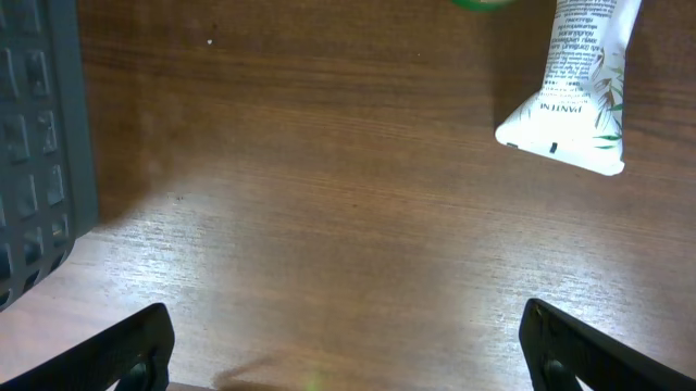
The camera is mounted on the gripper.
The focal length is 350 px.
gripper approach distance the tube at <563, 125>: 132 mm
jaw alignment to the tube at <563, 125>: right by 126 mm; up by 19 mm
